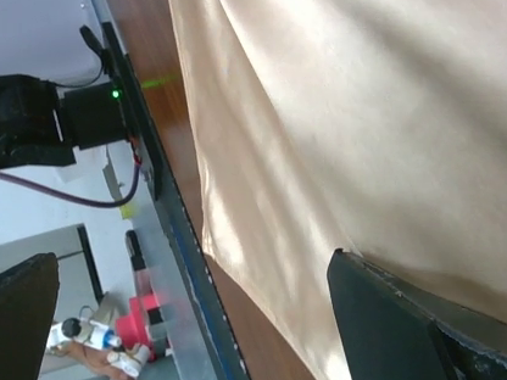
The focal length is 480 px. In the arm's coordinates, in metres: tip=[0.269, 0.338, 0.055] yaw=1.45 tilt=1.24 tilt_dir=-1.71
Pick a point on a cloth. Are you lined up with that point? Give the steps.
Cloth: pixel (378, 52)
Where the gripper would land if lowered vertically: (322, 221)
Offset right in the image ~ 0.002 m
Offset up in the image ~ 0.065 m
Image right, in the arm's axes = (cos(yaw), sin(yaw)) = (cos(1.45), sin(1.45)) = (0.121, 0.993)
Image up, in the arm's axes = (-sin(yaw), cos(yaw)) = (-0.993, 0.121)
Move = offset right * image right + offset up * image up = 0.002 * (0.121, 0.993) + 0.065 * (-0.993, 0.121) = (-0.064, 0.010) m
Target = tip + move = (0.269, 0.338) + (-0.064, 0.010) = (0.205, 0.348) m
Distance to move = sqrt((-0.064)**2 + 0.010**2) = 0.065 m
Lined up (within 0.02 m)? 0.065 >= 0.02, so no
